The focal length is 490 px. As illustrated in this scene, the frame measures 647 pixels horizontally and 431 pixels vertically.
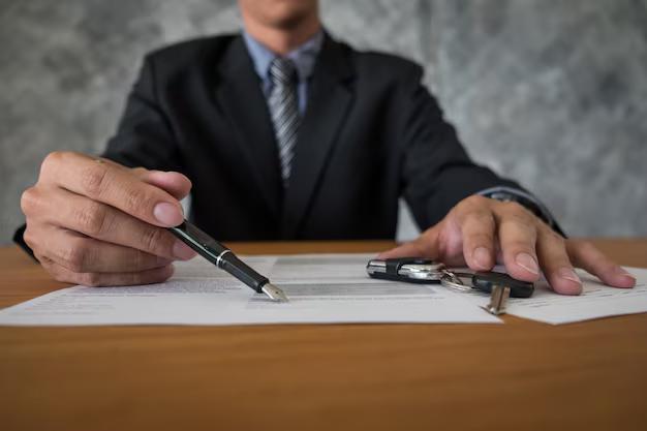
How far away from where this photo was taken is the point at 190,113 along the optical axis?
3.68 ft

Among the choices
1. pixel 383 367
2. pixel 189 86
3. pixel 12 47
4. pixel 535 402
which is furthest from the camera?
pixel 12 47

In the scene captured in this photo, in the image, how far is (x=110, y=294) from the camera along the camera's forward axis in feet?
1.37

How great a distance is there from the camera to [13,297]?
416 millimetres

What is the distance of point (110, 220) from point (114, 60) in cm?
207

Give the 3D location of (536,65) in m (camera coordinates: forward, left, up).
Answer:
(2.42, -1.06, 0.74)

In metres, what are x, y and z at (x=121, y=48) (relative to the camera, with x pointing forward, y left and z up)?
(2.24, 0.92, 0.77)

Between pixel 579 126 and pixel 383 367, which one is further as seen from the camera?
pixel 579 126

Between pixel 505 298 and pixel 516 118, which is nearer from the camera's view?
pixel 505 298

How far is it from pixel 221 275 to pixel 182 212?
3.9 inches

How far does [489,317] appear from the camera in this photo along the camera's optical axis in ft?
1.09

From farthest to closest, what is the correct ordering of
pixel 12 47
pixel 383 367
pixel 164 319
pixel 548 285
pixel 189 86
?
pixel 12 47 > pixel 189 86 > pixel 548 285 > pixel 164 319 > pixel 383 367

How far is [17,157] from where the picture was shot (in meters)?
2.21

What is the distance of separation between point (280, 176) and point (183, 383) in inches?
36.3

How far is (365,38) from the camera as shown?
7.77 ft

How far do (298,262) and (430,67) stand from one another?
200 cm

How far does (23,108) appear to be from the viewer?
2207mm

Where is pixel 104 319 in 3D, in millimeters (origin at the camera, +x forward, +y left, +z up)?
(323, 144, -69)

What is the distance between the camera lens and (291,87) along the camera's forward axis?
1.19 m

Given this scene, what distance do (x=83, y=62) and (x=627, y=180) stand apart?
271cm

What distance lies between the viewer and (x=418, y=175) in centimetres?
110

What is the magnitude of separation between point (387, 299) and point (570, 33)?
2556 millimetres

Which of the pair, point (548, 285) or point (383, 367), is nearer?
point (383, 367)
